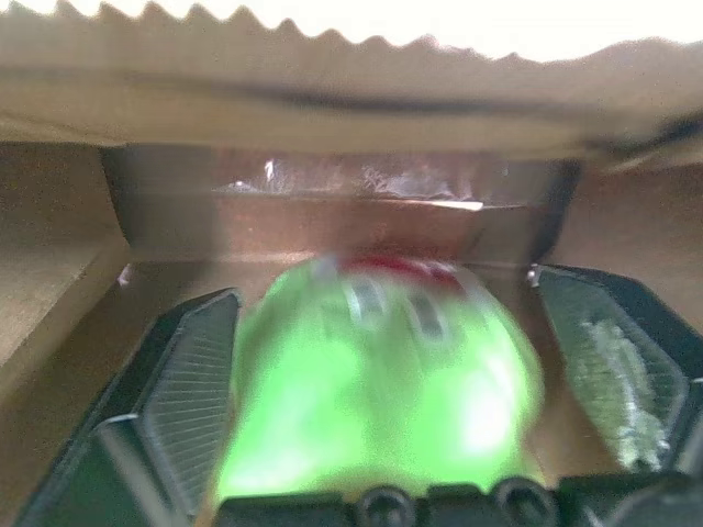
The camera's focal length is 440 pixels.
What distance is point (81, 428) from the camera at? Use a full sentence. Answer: Seen from the camera, point (81, 428) lies at a depth of 6.1 cm.
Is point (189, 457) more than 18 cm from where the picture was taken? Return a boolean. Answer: False
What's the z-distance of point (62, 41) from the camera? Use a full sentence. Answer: Point (62, 41) lies at roughly 6.8 cm from the camera.
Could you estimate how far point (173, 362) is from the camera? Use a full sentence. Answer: The depth at point (173, 362) is 7.3 cm.
